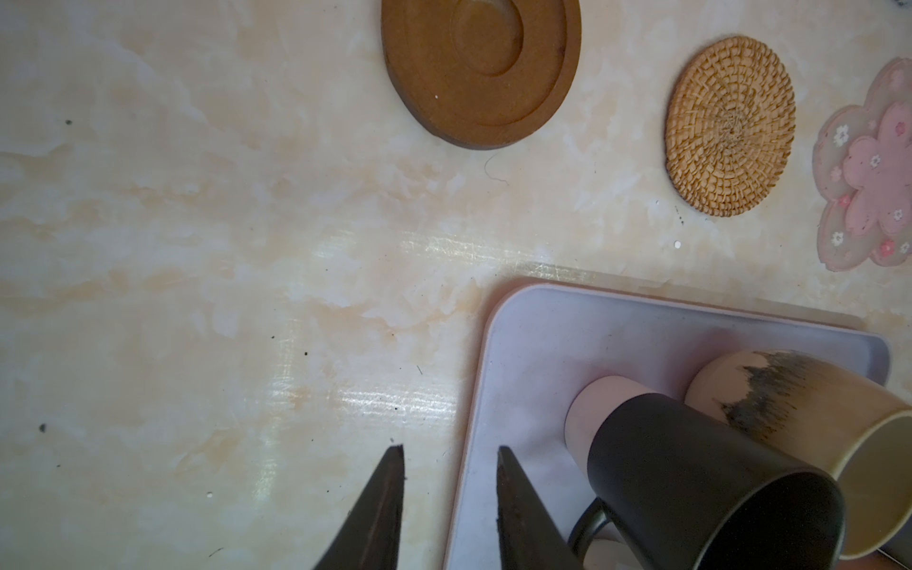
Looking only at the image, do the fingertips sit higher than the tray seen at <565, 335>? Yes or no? no
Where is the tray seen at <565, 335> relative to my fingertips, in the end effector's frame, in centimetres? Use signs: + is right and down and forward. [+8.1, +4.0, +11.4]
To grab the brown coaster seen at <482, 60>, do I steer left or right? right
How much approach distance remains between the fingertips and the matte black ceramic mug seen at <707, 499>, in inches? 0.7
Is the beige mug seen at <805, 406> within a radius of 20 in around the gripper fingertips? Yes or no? yes
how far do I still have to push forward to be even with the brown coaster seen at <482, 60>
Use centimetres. 14.4
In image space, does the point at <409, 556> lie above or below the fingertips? below
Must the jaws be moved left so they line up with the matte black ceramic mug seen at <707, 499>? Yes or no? no
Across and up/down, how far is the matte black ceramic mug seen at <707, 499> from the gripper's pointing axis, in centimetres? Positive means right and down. [+10.8, +4.8]
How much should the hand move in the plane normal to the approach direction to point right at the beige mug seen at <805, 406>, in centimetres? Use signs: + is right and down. [+19.7, +4.9]
